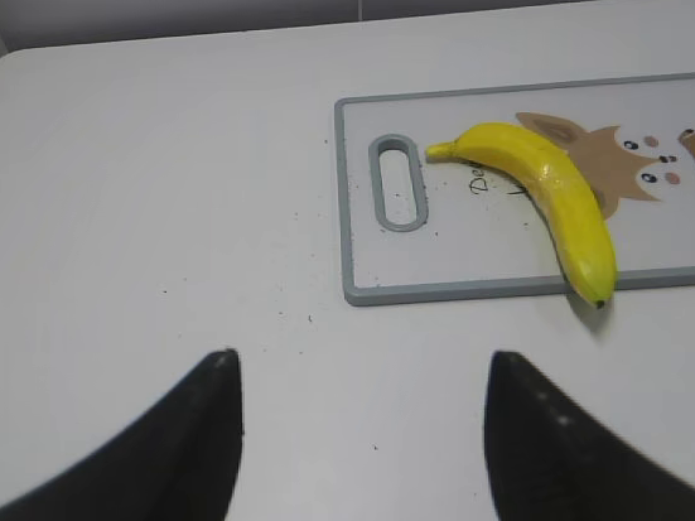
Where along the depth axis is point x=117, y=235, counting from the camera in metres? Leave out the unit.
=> 0.487
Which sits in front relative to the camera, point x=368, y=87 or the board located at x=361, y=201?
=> board located at x=361, y=201
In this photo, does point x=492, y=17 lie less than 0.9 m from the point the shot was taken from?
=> Yes.
